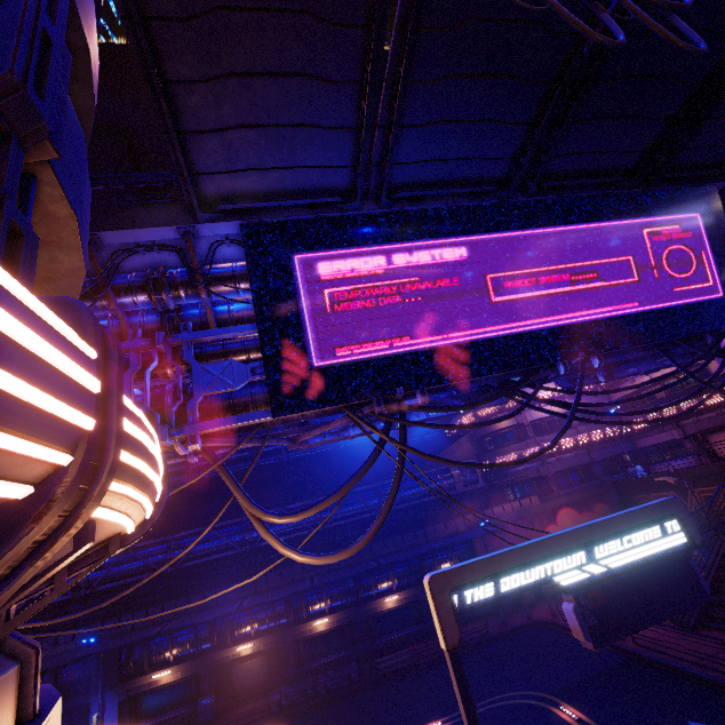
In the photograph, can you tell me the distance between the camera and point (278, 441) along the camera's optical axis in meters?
9.10

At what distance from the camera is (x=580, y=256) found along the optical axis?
9838mm

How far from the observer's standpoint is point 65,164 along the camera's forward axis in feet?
11.6

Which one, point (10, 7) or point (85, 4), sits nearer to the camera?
point (10, 7)

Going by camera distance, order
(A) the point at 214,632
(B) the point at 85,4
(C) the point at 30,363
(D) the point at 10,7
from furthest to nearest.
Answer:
(A) the point at 214,632, (B) the point at 85,4, (D) the point at 10,7, (C) the point at 30,363

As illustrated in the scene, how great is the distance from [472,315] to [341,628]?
26236 mm

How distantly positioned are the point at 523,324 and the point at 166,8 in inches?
354

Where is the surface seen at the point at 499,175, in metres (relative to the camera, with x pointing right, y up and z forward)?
(3.62, 4.95, 9.65)

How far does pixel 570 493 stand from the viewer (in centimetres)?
3122

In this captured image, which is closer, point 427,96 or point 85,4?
point 85,4

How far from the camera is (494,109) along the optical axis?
26.4 feet

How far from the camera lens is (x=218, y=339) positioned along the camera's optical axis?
28.0 ft

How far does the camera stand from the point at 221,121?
22.6 ft

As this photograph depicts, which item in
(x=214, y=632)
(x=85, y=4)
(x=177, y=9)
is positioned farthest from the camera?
(x=214, y=632)

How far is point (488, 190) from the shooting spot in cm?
982

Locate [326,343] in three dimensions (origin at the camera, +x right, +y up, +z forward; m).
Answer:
(-0.80, 0.43, 8.15)

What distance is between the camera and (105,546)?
296 centimetres

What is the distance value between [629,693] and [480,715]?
5.88 metres

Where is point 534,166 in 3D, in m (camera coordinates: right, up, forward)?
(4.55, 5.18, 9.63)

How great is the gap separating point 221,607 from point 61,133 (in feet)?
86.8

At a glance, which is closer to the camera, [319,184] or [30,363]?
[30,363]

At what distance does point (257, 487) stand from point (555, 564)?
3717 cm

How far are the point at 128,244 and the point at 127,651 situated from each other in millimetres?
27525
